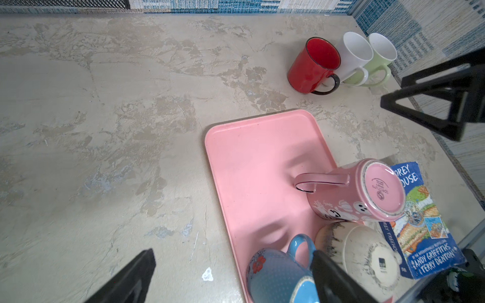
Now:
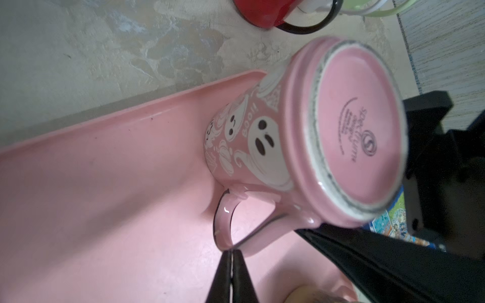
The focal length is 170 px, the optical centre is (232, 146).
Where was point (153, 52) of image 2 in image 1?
[258, 102]
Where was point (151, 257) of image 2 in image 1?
[256, 176]
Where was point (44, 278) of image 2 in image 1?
[224, 169]
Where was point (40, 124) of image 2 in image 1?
[225, 121]
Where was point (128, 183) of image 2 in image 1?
[249, 145]
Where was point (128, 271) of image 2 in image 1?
[248, 178]
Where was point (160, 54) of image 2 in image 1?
[261, 102]
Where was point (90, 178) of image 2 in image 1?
[238, 140]
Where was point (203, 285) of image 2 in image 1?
[276, 198]
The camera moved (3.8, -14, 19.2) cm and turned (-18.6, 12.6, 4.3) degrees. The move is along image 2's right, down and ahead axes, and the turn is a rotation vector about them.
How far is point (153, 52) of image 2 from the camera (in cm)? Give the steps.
Same point in image 1: (258, 102)
Lens distortion: small, but non-square pixels can throw off triangulation
Estimated depth: about 15.5 cm
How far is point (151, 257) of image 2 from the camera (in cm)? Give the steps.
Same point in image 1: (256, 176)
Lens distortion: small, but non-square pixels can throw off triangulation
Estimated depth: about 13.9 cm
